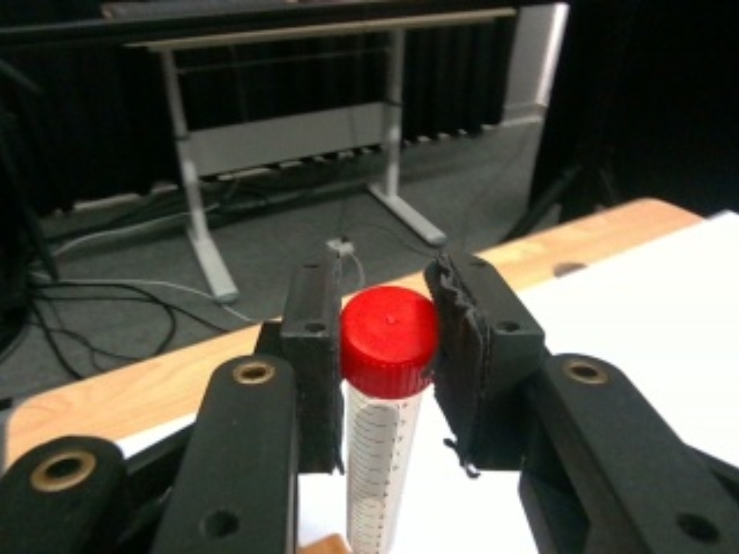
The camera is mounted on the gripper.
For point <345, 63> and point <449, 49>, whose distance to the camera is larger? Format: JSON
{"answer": "point <449, 49>"}
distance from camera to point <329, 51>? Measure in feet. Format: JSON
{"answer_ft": 6.2}
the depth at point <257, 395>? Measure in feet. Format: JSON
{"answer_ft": 0.2}
